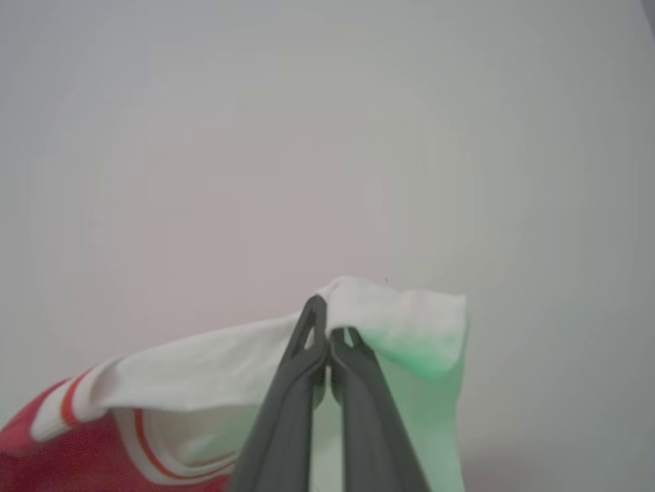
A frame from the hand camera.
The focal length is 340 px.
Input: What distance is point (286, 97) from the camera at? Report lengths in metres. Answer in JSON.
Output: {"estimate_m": 0.318}
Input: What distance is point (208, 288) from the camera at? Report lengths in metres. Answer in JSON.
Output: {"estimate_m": 0.315}
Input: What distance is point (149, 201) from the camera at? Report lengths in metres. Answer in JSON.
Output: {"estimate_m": 0.317}
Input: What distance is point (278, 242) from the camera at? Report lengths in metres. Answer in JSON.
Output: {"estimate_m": 0.315}
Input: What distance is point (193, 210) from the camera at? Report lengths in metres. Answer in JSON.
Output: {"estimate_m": 0.316}
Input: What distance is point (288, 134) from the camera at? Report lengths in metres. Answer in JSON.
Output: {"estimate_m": 0.317}
